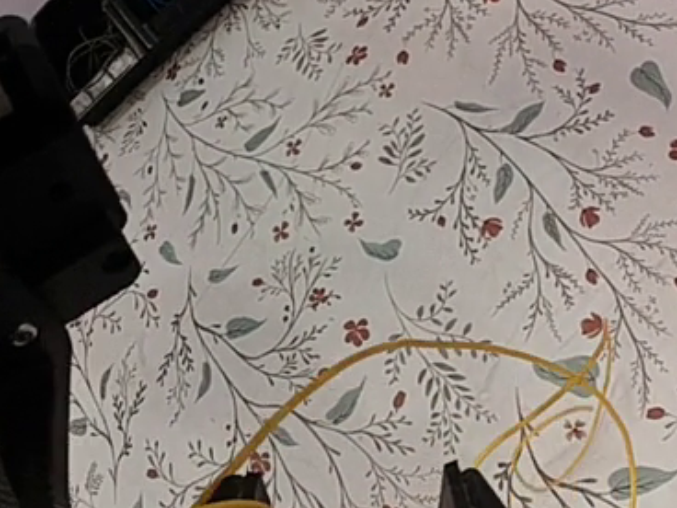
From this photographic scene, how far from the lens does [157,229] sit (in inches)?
18.73

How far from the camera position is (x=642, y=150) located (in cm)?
29.3

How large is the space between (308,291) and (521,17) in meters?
0.216

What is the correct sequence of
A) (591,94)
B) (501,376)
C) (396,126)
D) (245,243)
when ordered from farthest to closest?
(245,243) → (396,126) → (591,94) → (501,376)

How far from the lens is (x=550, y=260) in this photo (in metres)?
0.303

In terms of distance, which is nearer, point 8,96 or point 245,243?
point 8,96

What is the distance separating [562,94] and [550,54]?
0.100ft

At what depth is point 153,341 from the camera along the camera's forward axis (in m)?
0.435

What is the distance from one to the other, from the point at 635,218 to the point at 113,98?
0.476 metres

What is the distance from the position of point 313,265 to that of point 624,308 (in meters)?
0.185

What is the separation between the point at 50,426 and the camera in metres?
0.113

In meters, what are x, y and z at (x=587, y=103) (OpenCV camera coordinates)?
(0.137, -0.080, 0.319)

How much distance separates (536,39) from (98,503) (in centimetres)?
43.1

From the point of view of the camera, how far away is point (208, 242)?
439 mm

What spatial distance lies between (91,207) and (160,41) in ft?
1.486

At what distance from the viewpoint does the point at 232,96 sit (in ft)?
1.597

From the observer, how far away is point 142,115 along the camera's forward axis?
1.805ft

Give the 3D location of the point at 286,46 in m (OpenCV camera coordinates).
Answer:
(-0.042, -0.162, 0.472)

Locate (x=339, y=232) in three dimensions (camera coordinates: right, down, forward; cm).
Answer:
(0.1, -1.3, 38.0)

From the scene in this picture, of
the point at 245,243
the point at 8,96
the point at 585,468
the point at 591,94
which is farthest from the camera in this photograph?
the point at 245,243

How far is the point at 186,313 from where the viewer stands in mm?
426

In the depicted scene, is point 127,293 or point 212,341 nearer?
point 212,341
